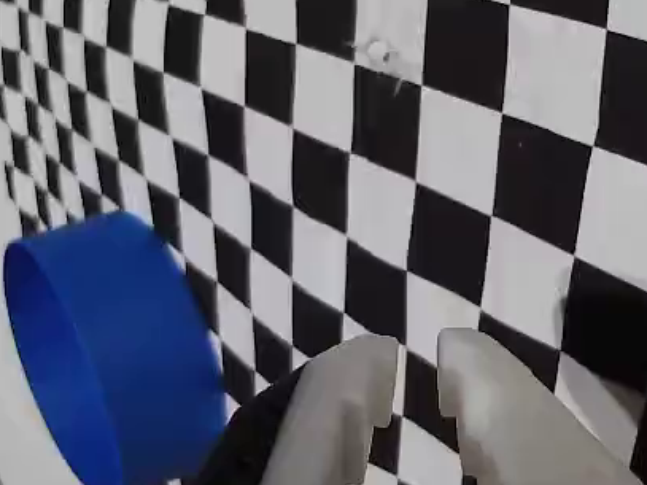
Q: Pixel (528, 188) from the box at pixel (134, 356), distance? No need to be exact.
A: 15 cm
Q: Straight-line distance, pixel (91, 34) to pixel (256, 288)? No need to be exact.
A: 11 cm
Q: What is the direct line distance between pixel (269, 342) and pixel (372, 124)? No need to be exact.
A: 8 cm
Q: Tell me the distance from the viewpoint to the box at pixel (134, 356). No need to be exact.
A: 26 cm
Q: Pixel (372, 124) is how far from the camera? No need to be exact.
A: 18 cm
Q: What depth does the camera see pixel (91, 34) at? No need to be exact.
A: 28 cm
